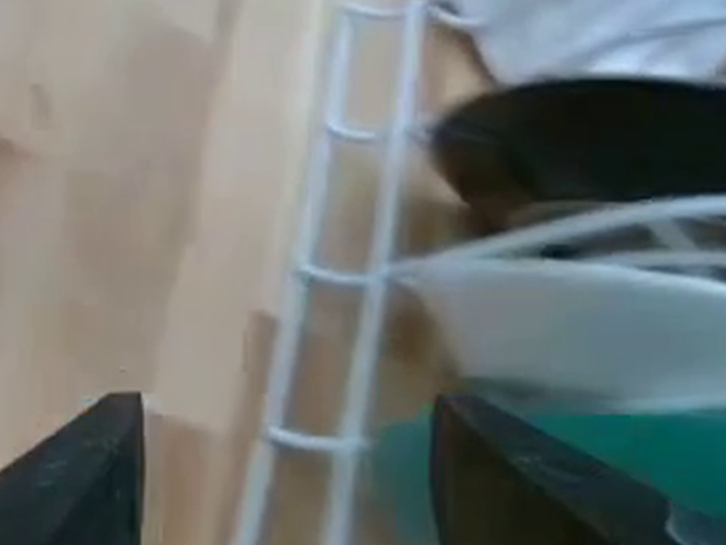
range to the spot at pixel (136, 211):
32.0 centimetres
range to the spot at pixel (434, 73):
45.1 centimetres
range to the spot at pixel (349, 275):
37.3 centimetres
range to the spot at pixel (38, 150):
30.1 centimetres
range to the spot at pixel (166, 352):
31.1 centimetres
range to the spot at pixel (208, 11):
37.3 centimetres
